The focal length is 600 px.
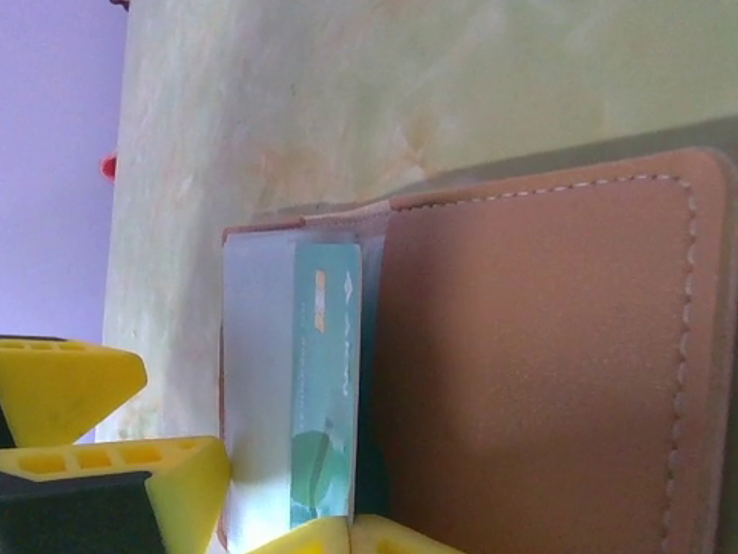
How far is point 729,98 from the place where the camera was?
67 millimetres

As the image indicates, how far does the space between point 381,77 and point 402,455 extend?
8.0cm

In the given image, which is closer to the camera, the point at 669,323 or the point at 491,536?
the point at 669,323

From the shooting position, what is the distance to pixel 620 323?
7.1 cm

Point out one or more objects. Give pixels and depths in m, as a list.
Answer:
- card holder (534, 405): 0.081 m

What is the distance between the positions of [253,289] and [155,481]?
5.3 centimetres

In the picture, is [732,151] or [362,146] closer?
[732,151]

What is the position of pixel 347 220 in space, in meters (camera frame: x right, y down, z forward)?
(-0.005, -0.013, 0.136)

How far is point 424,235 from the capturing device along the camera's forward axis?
0.343 feet

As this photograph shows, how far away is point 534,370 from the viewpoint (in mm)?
82

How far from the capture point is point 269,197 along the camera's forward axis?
0.612 ft

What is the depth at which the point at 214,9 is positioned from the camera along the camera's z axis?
0.268 metres

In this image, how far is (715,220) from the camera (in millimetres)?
63

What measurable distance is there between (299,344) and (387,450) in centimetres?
3.0

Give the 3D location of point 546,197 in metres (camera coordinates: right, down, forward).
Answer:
(0.024, -0.011, 0.082)

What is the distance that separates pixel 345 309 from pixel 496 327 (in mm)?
29

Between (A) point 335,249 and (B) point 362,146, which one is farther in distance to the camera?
(B) point 362,146

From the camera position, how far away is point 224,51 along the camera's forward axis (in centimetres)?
24.7
